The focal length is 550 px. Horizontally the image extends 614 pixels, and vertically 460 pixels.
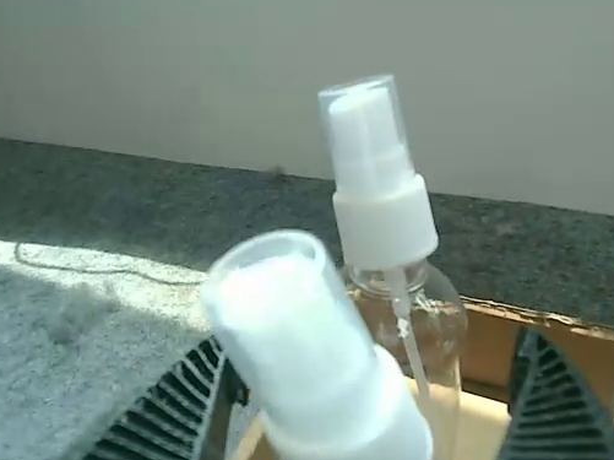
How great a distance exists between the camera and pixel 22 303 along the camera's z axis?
11.91 inches

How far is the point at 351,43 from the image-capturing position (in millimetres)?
318

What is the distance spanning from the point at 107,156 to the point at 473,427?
0.349 meters

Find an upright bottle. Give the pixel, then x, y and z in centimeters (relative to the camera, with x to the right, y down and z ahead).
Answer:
(390, 209), at (1.9, -0.5, 12.2)

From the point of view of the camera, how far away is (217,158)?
1.343ft

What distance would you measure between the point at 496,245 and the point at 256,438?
0.600ft

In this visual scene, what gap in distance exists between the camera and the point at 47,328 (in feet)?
0.932

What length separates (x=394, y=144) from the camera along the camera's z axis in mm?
122

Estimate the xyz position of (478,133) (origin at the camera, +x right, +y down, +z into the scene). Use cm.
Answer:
(9.9, -5.6, 31.7)

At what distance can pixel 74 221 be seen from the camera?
1.201 feet

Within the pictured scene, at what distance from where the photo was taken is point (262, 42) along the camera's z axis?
34.1 centimetres

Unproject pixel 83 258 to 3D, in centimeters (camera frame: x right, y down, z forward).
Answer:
(-13.3, 1.7, 33.1)

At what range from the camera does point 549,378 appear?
3.82 inches

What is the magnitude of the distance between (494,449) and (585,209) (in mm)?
173

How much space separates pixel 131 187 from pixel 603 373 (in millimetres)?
316

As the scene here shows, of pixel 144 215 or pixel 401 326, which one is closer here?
pixel 401 326

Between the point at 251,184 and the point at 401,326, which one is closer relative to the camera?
the point at 401,326
